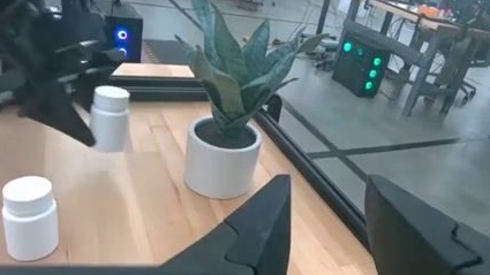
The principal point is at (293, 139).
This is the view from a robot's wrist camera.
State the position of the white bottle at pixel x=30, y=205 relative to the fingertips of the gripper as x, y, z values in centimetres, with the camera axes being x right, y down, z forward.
(-23.4, 4.0, 20.7)
